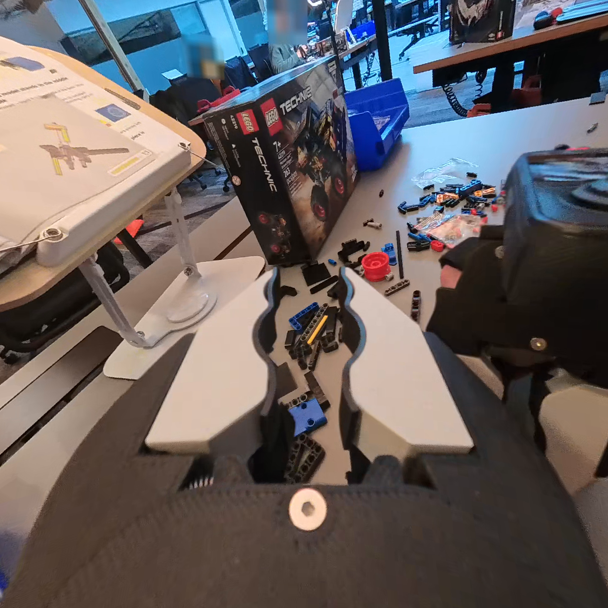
**Estimate how far from the lens the spot at (69, 156) is. Use m. Reply in plain English.**
Measured from the camera, the spot at (69, 156) is 0.288 metres away.

**What's the distance from my viewpoint to the spot at (256, 339), in m? Reply in plain English.**
The depth at the spot at (256, 339) is 0.092 metres.

**From where the camera is, is the spot at (384, 337) the more distant one compared to the spot at (192, 199)? Yes or no?**
no

**between the spot at (539, 417) and the spot at (278, 350) which is further from camera
Reply in plain English.**
Of the pair the spot at (539, 417) and the spot at (278, 350), the one farther out is the spot at (278, 350).

**the depth at the spot at (605, 576), in m? Reply in plain English.**
Measured from the camera, the spot at (605, 576) is 0.140 metres away.

**The spot at (605, 576) and the spot at (278, 350): distance, in m? Reply in plain English.**
Taking depth into account, the spot at (605, 576) and the spot at (278, 350) are 0.259 metres apart.

